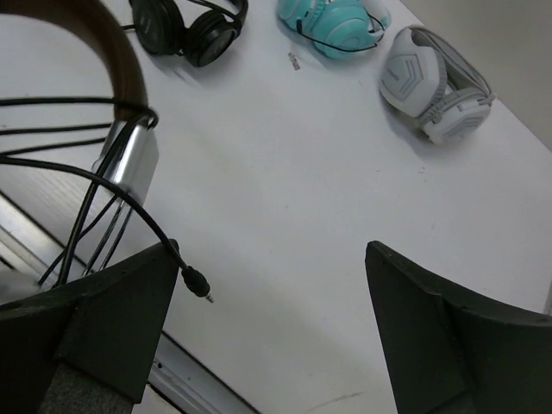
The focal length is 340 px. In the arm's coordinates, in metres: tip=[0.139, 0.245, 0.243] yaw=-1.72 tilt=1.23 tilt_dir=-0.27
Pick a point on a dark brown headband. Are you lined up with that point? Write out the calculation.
Dark brown headband: pixel (84, 17)
Where the gripper would land if lowered vertically: (209, 292)
Offset right in the image ≈ -0.087 m
Offset up in the image ≈ 0.089 m
Image right, in the arm's axes = (cos(yaw), sin(yaw)) = (cos(-1.72), sin(-1.72)) = (-0.149, -0.989)
Image up, in the arm's axes = (-sin(yaw), cos(yaw)) = (0.989, -0.149)
Move = offset right * image right + offset up * image up = -0.087 * (-0.149, -0.989) + 0.089 * (0.989, -0.149) = (0.101, 0.073) m
New position = tip + move = (0.139, 0.245) + (0.101, 0.073) = (0.240, 0.318) m
Length of the move = sqrt(0.101^2 + 0.073^2) = 0.125 m
Lined up (within 0.02 m)? 0.125 >= 0.02, so no
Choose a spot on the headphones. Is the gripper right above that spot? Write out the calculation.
Headphones: pixel (428, 81)
Where the gripper would land if lowered vertically: (209, 292)
Offset right in the image ≈ 0.264 m
Offset up in the image ≈ 0.282 m
Image right, in the arm's axes = (cos(yaw), sin(yaw)) = (cos(-1.72), sin(-1.72)) = (-0.149, -0.989)
Image up, in the arm's axes = (-sin(yaw), cos(yaw)) = (0.989, -0.149)
Move = offset right * image right + offset up * image up = 0.264 * (-0.149, -0.989) + 0.282 * (0.989, -0.149) = (0.240, -0.303) m
New position = tip + move = (0.139, 0.245) + (0.240, -0.303) = (0.379, -0.058) m
Length of the move = sqrt(0.240^2 + (-0.303)^2) = 0.387 m
Lined up (within 0.02 m)? 0.387 >= 0.02, so no
